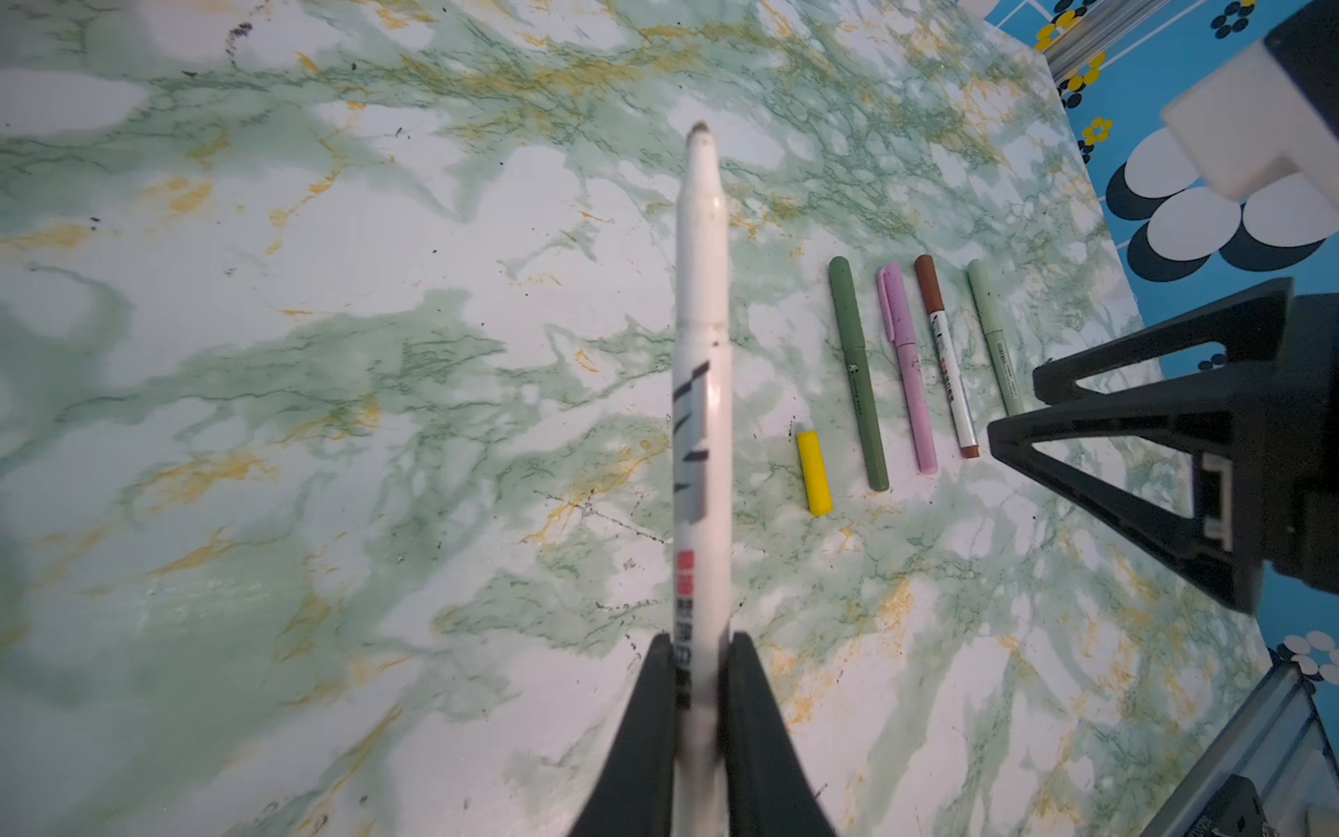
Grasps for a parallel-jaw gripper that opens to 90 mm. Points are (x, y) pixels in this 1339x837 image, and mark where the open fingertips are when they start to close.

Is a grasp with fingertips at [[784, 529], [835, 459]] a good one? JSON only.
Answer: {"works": false, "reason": "slips"}

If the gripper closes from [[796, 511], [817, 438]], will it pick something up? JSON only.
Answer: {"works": false, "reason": "slips"}

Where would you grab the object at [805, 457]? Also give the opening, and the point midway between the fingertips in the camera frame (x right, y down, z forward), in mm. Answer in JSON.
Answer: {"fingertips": [[800, 420], [816, 529]], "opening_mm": 55, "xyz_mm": [60, 43, 254]}

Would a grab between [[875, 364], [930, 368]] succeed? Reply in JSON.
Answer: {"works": true}

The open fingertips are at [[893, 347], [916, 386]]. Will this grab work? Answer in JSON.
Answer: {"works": false, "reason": "too_narrow"}

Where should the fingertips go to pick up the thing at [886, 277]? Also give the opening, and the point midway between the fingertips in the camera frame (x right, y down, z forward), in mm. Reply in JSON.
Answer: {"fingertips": [[882, 368], [921, 350]], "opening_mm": 44, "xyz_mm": [137, -18, 315]}

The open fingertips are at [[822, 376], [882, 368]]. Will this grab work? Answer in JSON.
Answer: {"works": true}

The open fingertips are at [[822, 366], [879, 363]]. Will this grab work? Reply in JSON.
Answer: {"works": true}

